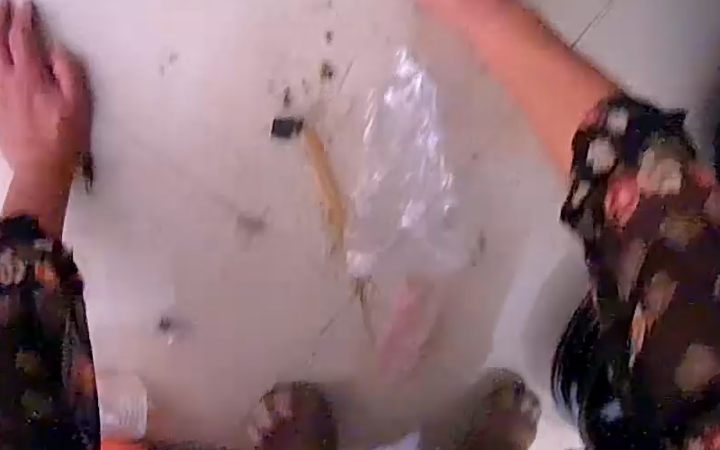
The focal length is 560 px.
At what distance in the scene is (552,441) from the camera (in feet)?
2.10

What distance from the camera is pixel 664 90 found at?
0.49 metres

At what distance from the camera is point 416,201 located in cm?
52.7

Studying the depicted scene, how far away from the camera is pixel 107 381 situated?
53.9 cm

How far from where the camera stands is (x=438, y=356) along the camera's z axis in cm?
62.6

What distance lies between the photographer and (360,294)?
562 millimetres

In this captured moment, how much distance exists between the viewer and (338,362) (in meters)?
0.59

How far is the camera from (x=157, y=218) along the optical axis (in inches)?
19.65

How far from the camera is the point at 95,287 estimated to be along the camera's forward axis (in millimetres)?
510
